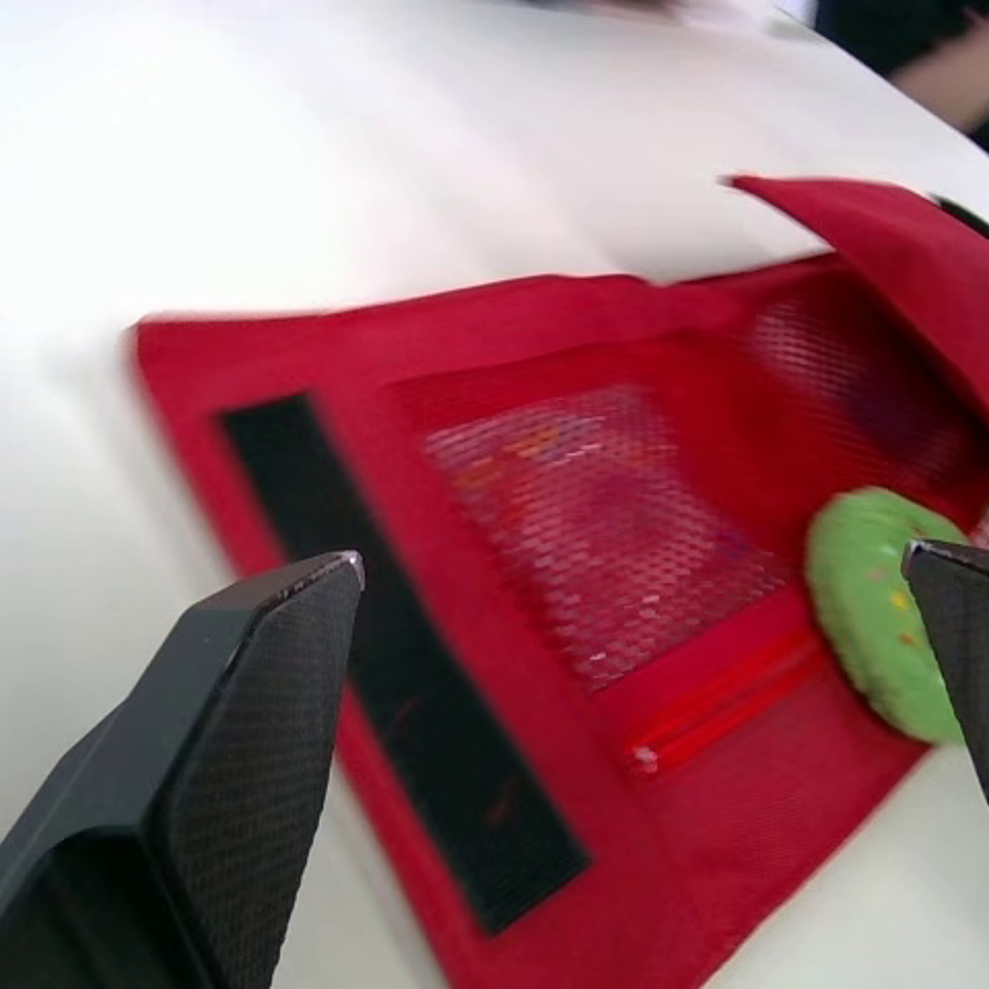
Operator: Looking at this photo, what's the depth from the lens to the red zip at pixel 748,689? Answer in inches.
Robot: About 7.3 in from the camera.
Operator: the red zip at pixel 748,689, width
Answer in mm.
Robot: 11 mm wide.
